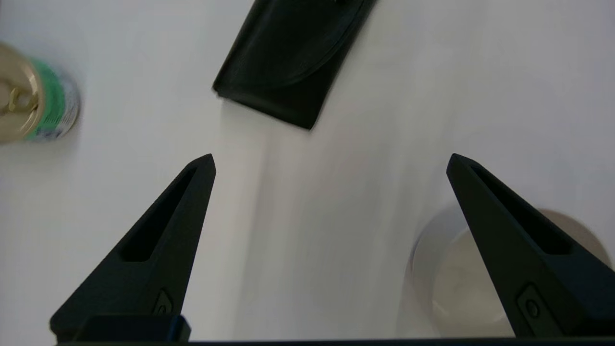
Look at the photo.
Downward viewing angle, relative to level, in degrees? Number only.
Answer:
85
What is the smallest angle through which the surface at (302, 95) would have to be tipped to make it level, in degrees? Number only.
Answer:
41
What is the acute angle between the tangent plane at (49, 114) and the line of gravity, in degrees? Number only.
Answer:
1
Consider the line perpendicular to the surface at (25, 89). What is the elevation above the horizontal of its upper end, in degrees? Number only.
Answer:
85
